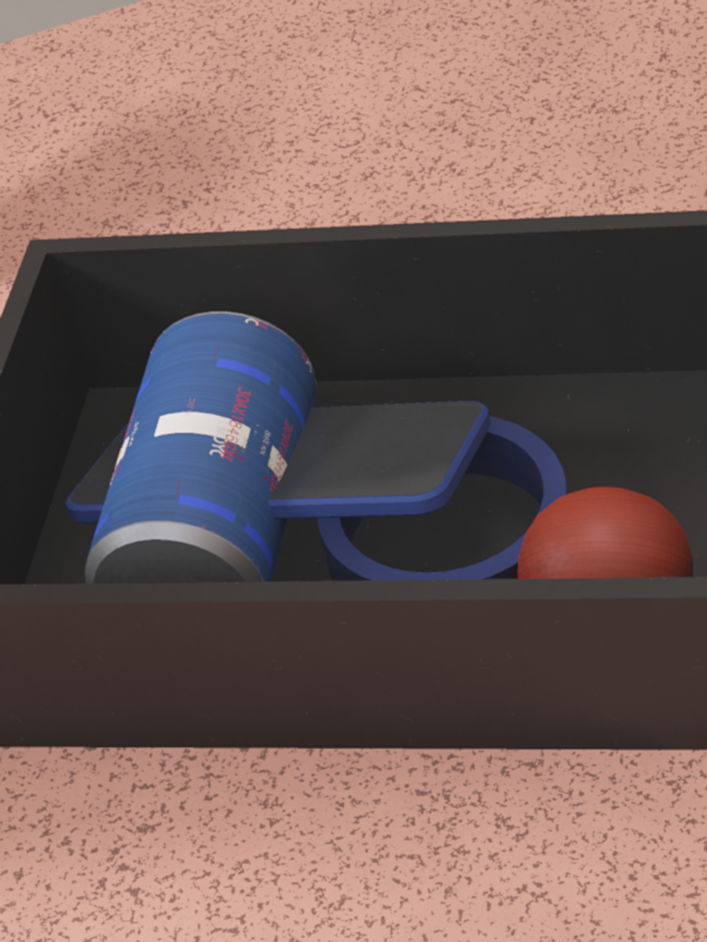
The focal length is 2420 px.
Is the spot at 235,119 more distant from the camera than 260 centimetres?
no
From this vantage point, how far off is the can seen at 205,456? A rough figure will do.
I'd say 87 centimetres.
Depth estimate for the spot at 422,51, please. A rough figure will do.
Close to 116 centimetres.
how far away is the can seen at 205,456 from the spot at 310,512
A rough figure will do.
Looks like 4 centimetres.
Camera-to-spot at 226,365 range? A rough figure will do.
90 centimetres, roughly.
